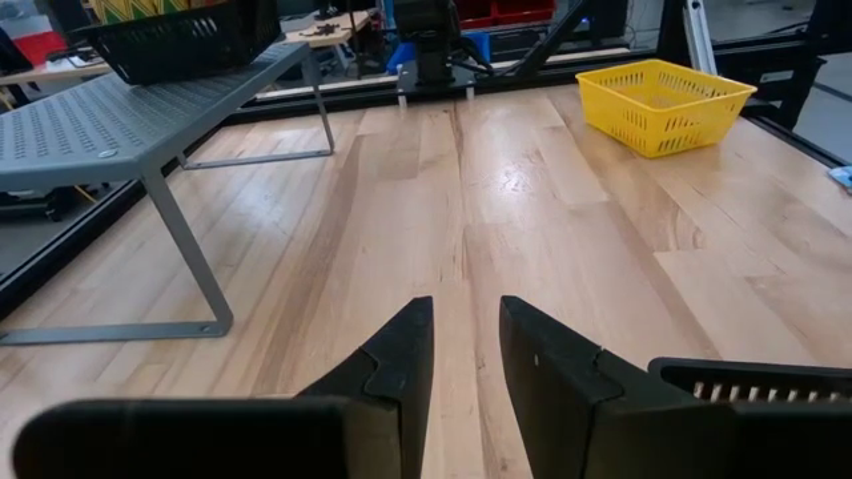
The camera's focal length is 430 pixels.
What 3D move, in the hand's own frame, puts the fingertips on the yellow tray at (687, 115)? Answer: 23.8cm right; 3.1cm up; 33.5cm forward
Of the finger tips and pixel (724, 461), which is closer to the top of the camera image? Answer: the finger tips
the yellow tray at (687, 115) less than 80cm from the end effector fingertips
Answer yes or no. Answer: yes
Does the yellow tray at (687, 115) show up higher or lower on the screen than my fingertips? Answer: higher
